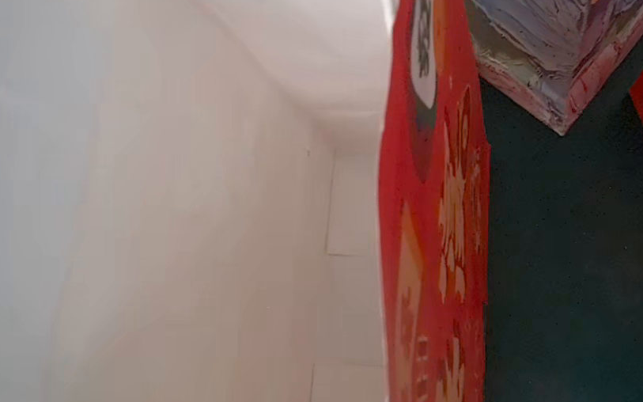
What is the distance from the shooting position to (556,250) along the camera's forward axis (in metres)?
0.319

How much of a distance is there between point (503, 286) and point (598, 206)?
0.076m

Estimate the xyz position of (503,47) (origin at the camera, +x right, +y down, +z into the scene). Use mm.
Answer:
(105, -82, 295)

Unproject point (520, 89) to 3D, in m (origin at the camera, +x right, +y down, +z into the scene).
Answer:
(0.126, -0.065, 0.323)

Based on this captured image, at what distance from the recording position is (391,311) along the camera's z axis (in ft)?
0.301

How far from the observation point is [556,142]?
333 mm

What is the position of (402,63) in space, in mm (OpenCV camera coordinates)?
(16, -24, 99)

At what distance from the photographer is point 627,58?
326 mm

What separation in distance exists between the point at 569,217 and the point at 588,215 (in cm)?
1.1

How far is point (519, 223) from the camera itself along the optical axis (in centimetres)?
33.0

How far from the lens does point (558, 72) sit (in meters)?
0.261

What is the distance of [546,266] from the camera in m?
0.319

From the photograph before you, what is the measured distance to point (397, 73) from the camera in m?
0.095

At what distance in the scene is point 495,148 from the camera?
34.4 centimetres
